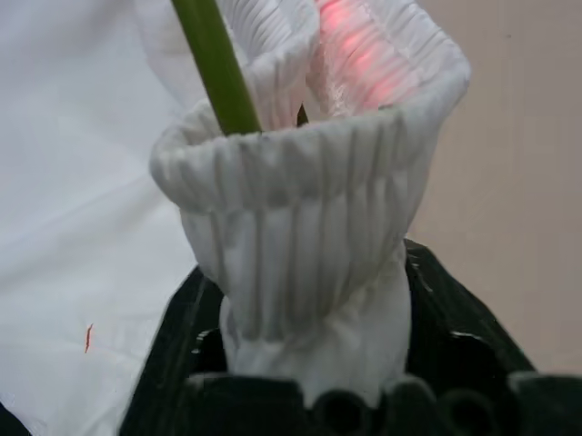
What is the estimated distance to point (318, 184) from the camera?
0.062 meters

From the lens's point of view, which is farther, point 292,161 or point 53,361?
point 53,361

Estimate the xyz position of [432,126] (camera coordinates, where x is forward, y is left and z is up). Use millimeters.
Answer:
(67, -26, 17)

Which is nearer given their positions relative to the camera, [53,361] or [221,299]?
[221,299]

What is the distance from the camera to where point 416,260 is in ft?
0.226

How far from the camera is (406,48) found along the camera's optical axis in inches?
2.88

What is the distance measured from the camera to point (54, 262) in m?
0.162

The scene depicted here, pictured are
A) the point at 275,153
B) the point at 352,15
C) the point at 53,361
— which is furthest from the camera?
the point at 53,361

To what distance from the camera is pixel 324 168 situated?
6.1 centimetres

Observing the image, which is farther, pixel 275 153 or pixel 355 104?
pixel 355 104

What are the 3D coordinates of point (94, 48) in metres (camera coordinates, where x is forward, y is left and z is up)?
(0.177, 0.098, 0.084)

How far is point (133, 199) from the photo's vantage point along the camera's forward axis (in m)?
0.168

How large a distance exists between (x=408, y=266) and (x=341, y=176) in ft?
0.072

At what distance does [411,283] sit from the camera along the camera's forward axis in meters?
0.067

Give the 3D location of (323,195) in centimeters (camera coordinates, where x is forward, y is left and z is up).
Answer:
(6.3, -0.6, 0.4)

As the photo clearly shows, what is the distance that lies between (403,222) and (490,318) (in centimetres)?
2.2

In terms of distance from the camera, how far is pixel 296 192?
0.061 metres

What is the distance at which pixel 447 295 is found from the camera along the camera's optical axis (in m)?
0.063

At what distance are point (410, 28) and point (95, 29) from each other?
0.168 meters

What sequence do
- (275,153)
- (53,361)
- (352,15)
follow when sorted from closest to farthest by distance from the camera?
(275,153)
(352,15)
(53,361)
